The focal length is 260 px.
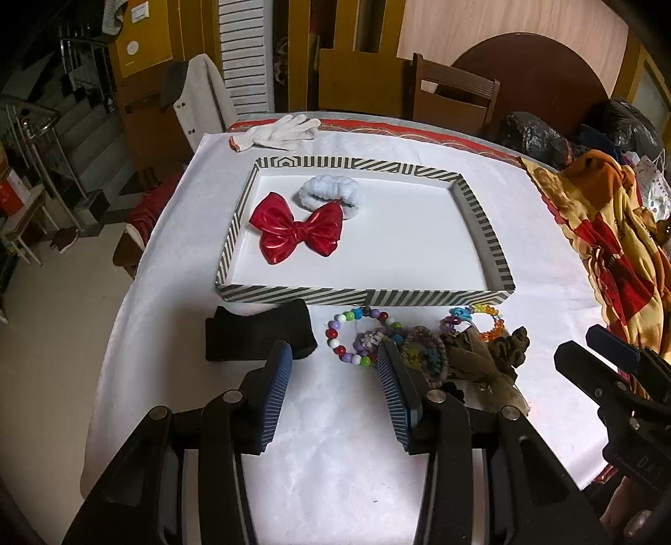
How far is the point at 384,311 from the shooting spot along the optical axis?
263mm

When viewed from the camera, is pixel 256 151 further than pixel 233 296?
Yes

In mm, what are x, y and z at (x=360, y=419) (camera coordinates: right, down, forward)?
(22, 123, 206)

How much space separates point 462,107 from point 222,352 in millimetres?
1099

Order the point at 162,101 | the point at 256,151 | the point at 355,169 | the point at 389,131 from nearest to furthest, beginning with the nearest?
the point at 355,169 → the point at 256,151 → the point at 389,131 → the point at 162,101

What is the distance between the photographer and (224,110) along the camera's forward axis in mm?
735

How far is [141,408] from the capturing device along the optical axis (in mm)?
184

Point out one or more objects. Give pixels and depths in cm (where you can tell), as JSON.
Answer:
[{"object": "white glove", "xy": [281, 132], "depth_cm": 44.5}, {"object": "shiny red bow", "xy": [296, 229], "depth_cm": 28.8}, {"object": "black band", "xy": [256, 338]}, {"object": "shallow striped tray", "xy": [294, 296], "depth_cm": 24.3}, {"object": "pale blue scrunchie", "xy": [331, 195], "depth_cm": 30.5}, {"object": "white tablecloth", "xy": [319, 461], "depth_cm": 18.3}]

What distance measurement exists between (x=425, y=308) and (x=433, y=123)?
89.3 centimetres

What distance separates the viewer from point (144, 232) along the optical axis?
2.323ft

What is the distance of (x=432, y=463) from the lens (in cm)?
4.9

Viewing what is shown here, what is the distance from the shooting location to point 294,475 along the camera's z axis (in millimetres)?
174

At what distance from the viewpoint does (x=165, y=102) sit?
2.026 feet

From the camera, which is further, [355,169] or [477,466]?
[355,169]

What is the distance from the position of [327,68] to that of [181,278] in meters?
0.930

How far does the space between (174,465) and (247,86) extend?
1186 mm

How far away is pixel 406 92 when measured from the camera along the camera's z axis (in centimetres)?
76.2

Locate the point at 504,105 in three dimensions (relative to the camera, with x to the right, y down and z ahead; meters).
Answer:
(0.703, -0.737, 0.717)
